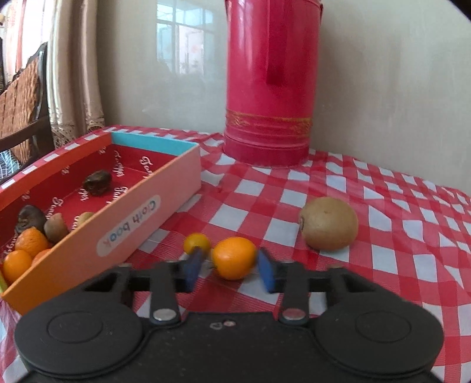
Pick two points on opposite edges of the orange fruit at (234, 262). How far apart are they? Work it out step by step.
Physical size ≈ 3.2 cm
Edges: (234, 237), (234, 280)
Size in pixels = 280 − 237 = 43 px
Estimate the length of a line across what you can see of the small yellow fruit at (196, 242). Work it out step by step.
Physical size ≈ 2.2 cm
Edges: (183, 244), (210, 241)
Size in pixels = √((210 − 183)² + (244 − 241)²) = 27 px
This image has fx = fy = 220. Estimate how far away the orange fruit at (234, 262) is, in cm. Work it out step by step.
Depth = focal length × physical size ÷ size in pixels = 220 × 3.2 ÷ 43 = 16.4 cm
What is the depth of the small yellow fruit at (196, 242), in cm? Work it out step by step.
Depth = focal length × physical size ÷ size in pixels = 220 × 2.2 ÷ 27 = 17.9 cm
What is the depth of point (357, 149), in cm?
38.7
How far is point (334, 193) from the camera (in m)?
0.265
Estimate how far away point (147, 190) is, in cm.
17.7
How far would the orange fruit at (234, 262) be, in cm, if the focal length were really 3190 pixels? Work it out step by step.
Depth = focal length × physical size ÷ size in pixels = 3190 × 3.2 ÷ 43 = 237.4 cm
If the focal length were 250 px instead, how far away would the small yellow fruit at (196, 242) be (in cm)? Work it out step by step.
Depth = focal length × physical size ÷ size in pixels = 250 × 2.2 ÷ 27 = 20.4 cm
